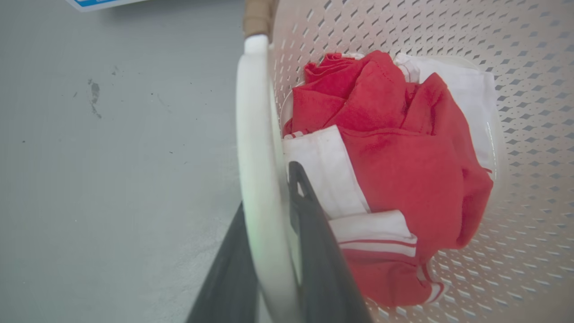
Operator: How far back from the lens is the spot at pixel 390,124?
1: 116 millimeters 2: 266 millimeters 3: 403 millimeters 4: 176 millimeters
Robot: 4
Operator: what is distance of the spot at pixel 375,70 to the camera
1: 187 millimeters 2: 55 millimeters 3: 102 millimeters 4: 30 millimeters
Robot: 1
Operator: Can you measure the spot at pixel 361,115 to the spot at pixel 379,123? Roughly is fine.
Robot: 15 millimeters
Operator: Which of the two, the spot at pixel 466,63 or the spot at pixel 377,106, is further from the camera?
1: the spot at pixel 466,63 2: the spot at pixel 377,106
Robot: 1
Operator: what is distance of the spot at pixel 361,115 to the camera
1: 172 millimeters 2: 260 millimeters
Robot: 1
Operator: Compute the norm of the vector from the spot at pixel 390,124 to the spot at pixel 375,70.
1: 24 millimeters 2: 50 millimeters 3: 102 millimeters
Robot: 2
